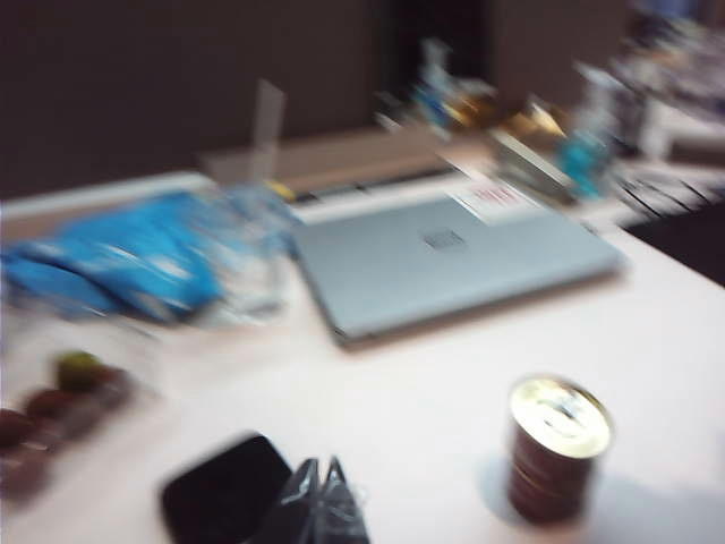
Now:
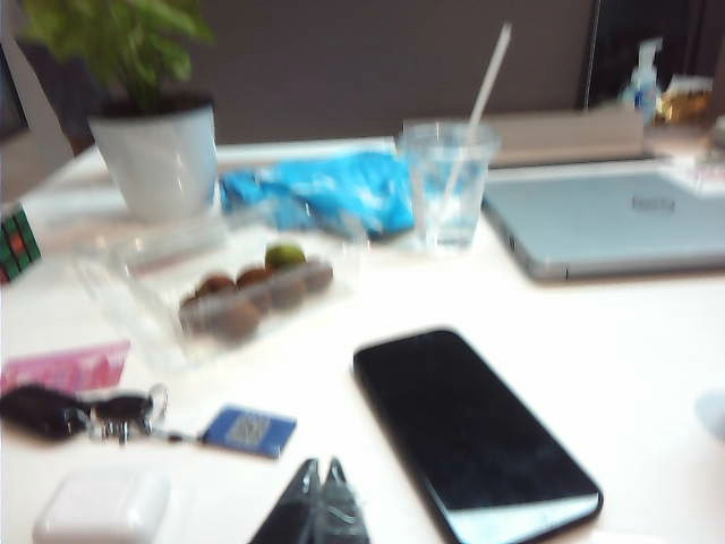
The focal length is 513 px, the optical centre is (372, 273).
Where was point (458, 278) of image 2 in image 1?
[270, 355]
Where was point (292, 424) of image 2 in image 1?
out of view
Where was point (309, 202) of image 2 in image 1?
[102, 285]
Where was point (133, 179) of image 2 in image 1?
out of view
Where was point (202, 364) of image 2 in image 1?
out of view
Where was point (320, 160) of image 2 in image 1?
[113, 222]
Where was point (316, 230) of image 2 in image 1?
[116, 314]
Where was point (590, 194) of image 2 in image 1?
[392, 232]
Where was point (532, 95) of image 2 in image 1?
[336, 118]
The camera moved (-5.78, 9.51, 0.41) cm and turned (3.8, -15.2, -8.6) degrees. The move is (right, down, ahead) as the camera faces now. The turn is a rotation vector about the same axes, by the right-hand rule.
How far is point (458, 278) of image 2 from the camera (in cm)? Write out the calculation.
In image 1: (270, 355)
Lens distortion: small
Corrected for the turn = (270, 355) rotated by (-3.8, 15.2, 8.6) degrees = (393, 382)
Parallax in y = 382 - 278 = 104 px
Pixels from centre = 382 - 273 = 109 px
Depth = (focal length × move down - pixels from centre × move ahead) / parallax = (513 × 9.51 - 109 × 0.41) / 104 = (4878.63 - 44.69) / 104 = 4833.94 / 104 = 46.5 cm
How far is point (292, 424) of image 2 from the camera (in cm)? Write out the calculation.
In image 1: out of view, so can't triangulate
Depth ≈ 30.6 cm
